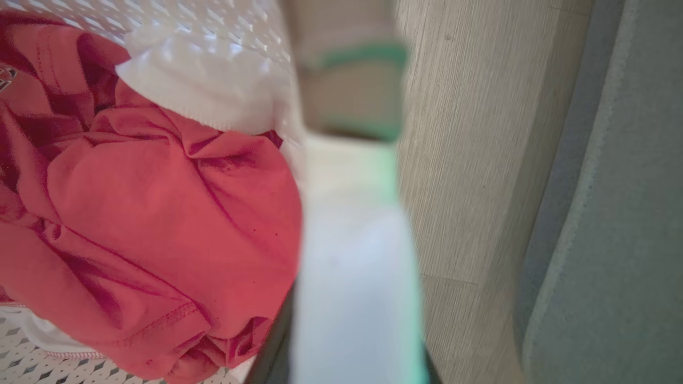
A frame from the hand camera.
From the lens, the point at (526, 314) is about 0.208 m away.
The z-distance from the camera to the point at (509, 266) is 0.301 m.
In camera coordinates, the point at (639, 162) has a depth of 0.145 m.
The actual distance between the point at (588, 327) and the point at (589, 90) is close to 0.169 m.
